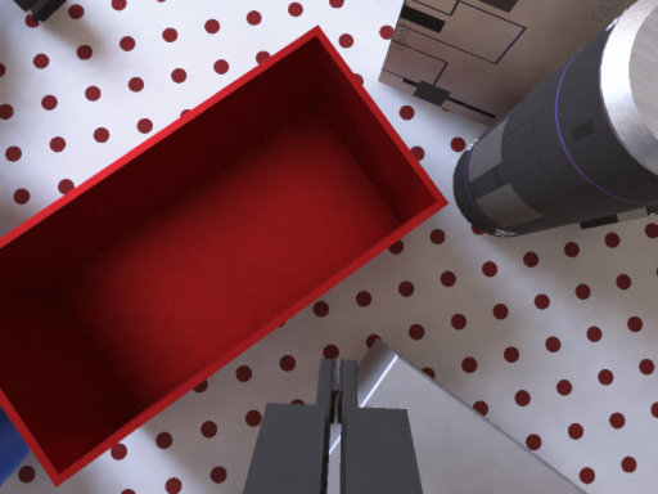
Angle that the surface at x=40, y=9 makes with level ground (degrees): 90°
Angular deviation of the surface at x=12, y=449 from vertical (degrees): 7°
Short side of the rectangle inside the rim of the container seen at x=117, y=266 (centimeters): 7 centimeters
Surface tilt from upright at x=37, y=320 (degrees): 0°
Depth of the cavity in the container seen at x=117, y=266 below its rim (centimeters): 7 centimeters
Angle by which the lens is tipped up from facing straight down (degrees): 5°
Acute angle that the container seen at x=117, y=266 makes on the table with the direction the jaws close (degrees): 38°
